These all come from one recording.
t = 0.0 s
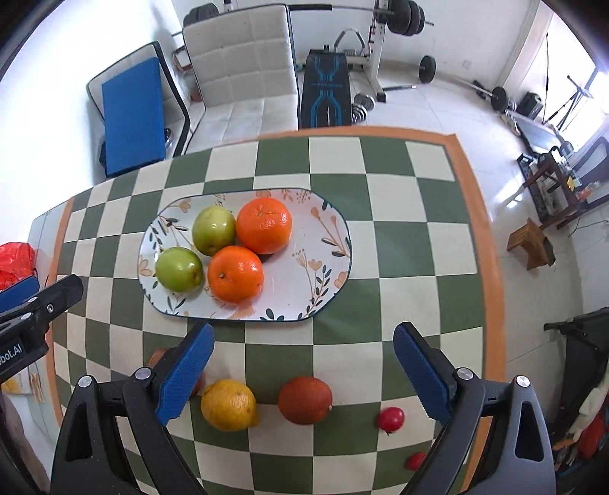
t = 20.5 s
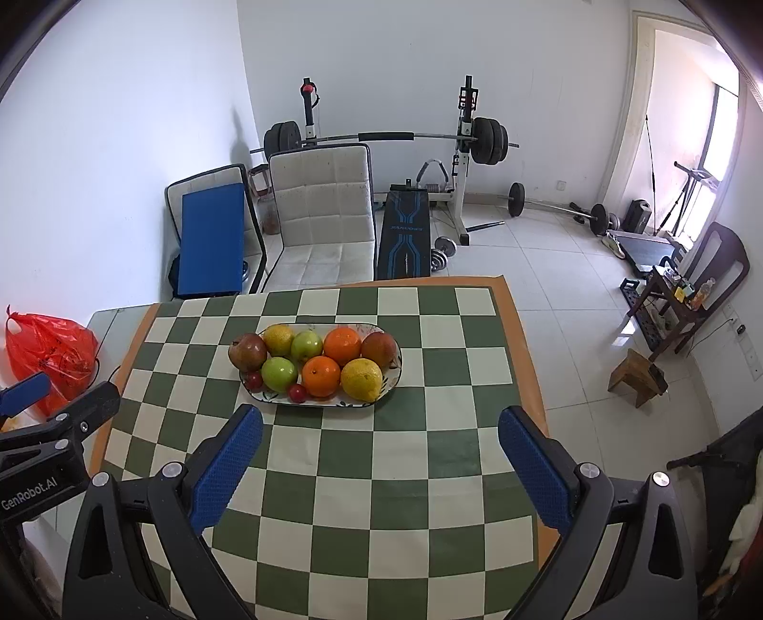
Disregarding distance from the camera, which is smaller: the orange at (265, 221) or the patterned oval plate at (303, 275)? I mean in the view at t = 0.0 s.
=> orange
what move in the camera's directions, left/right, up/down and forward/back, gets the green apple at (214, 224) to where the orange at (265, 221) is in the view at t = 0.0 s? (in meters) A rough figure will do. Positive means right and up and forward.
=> 0.06, 0.00, 0.00
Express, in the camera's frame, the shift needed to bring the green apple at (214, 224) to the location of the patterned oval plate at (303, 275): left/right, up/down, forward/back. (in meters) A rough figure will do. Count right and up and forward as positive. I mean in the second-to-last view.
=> 0.10, -0.06, 0.03
